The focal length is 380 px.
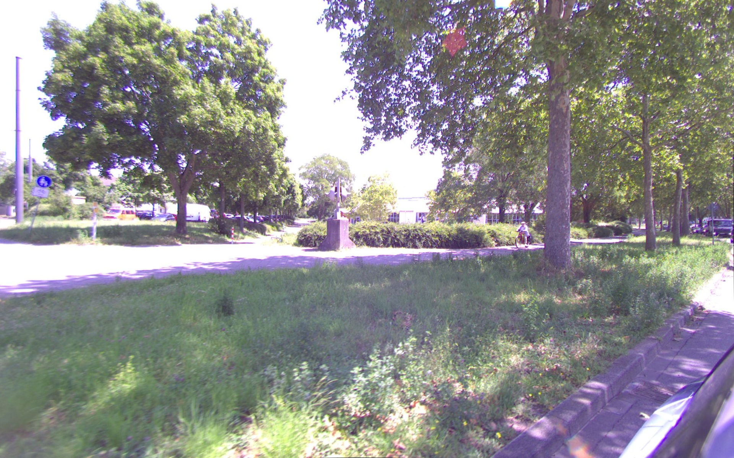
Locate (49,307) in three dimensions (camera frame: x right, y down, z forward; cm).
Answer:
(-511, 130, 621)

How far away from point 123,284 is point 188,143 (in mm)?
10873

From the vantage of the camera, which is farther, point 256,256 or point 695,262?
point 256,256

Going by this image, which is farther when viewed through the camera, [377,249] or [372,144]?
[377,249]

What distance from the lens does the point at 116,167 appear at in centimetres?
2372

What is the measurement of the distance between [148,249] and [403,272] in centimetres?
1154

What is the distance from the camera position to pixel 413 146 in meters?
13.7

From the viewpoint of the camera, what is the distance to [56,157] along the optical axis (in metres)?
18.2

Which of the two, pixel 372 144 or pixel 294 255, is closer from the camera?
pixel 372 144

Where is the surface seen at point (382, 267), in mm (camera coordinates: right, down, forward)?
(583, 1200, 10973)

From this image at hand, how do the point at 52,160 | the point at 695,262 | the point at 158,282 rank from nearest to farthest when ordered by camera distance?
the point at 158,282 → the point at 695,262 → the point at 52,160

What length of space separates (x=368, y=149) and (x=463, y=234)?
10.3 m

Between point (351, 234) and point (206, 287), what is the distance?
11772 mm

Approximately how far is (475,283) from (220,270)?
7372mm

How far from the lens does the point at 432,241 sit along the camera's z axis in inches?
792

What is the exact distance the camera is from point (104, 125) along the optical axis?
55.3ft

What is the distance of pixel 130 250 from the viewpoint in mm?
14937

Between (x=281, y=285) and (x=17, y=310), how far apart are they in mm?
4122

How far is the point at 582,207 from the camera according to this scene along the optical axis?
184 ft

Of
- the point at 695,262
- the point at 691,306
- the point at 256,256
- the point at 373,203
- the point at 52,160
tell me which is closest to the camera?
the point at 691,306

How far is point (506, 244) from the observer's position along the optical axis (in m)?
23.5

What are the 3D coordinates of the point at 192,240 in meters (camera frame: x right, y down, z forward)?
(-9.37, 0.85, 20.92)

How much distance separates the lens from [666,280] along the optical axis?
694 centimetres
